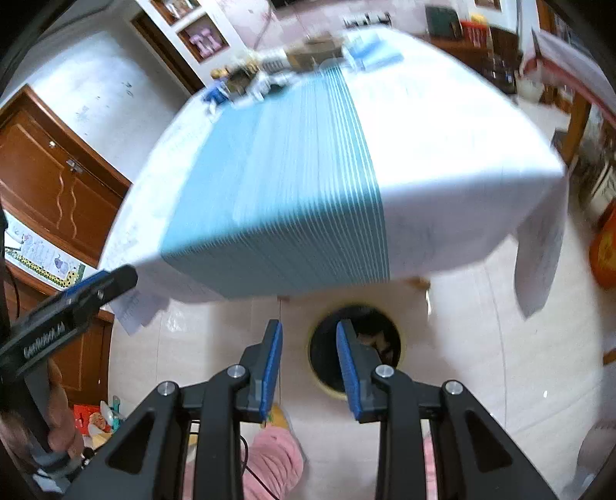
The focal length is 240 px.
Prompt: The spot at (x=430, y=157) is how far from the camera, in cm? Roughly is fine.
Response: Estimated at 15 centimetres.

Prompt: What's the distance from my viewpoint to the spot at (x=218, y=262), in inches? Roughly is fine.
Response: Close to 9 inches.

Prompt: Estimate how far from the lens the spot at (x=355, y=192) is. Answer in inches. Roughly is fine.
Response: Roughly 6 inches from the viewpoint.

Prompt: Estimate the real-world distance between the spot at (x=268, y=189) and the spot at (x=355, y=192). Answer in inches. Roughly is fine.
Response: Straight line: 3 inches.

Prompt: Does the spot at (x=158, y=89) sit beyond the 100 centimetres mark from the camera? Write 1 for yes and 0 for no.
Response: 1

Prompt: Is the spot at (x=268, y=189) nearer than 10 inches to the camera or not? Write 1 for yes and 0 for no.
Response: 1

